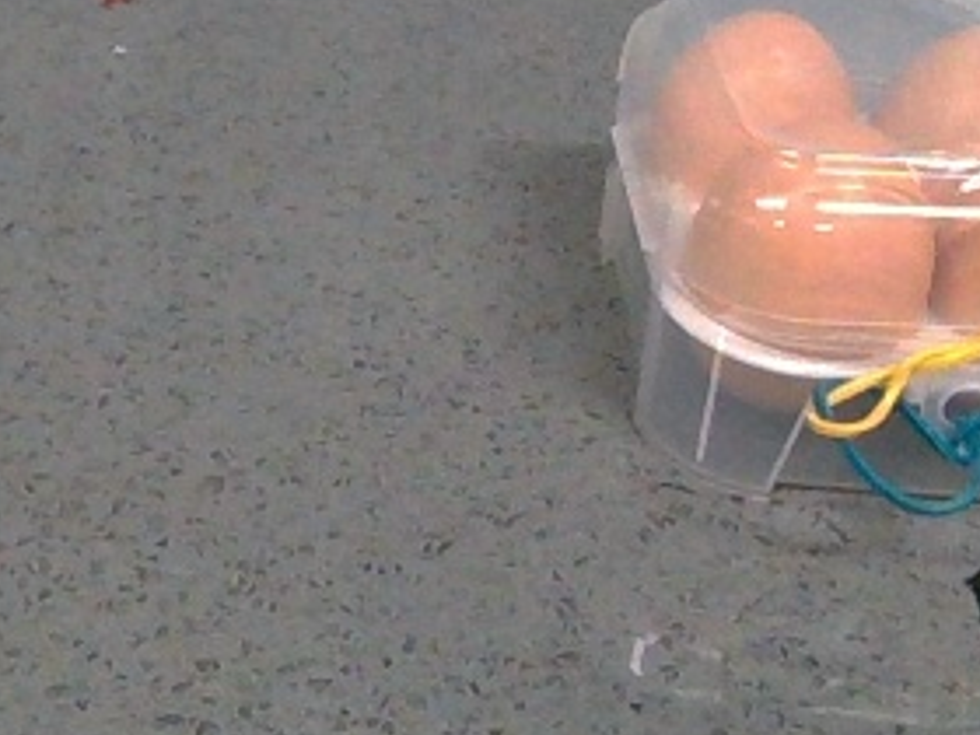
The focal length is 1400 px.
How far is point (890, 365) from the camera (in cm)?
23.5
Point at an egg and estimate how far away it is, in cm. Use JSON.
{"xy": [757, 82], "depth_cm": 27.8}
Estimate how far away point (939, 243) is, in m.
0.246
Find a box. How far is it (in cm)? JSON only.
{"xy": [918, 187], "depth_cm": 24.1}
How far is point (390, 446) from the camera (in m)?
0.265
